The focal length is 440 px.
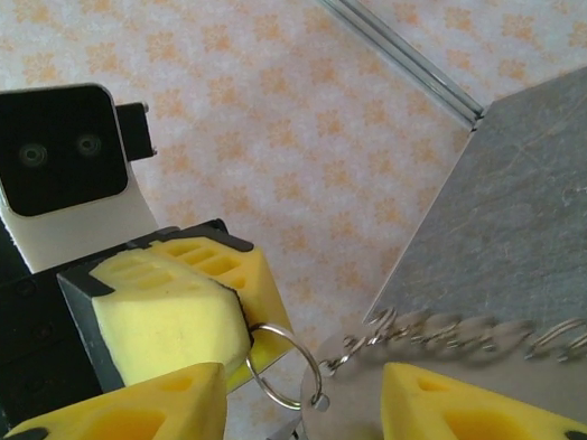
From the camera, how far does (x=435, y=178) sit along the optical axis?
33.55 inches

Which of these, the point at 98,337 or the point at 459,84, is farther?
the point at 459,84

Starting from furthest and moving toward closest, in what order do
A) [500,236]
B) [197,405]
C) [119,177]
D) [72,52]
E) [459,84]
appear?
1. [459,84]
2. [72,52]
3. [500,236]
4. [119,177]
5. [197,405]

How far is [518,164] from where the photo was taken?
602mm

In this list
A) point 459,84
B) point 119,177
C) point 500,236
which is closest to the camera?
point 119,177

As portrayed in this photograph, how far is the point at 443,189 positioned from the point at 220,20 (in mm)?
482

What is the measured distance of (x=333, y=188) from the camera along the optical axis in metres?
0.804

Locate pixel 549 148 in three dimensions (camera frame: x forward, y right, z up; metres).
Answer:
(0.560, 0.334, 0.094)

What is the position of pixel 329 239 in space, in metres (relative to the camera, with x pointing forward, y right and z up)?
(0.804, 0.067, -0.035)

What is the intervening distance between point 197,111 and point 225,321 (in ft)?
2.269

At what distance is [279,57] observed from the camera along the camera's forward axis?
776 mm

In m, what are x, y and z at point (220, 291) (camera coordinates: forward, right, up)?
(0.103, -0.017, -0.017)

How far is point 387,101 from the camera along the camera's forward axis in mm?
826

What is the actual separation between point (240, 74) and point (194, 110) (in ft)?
0.336

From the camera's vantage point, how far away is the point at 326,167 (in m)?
0.800

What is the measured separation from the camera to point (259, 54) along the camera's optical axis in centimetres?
76.8

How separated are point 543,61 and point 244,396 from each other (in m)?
0.731

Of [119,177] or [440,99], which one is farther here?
[440,99]

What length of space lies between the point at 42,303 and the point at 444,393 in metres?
0.130

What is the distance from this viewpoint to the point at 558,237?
18.08 inches

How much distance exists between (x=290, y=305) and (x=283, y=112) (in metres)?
0.344

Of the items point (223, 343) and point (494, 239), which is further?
point (494, 239)

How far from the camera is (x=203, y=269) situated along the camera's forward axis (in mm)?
127
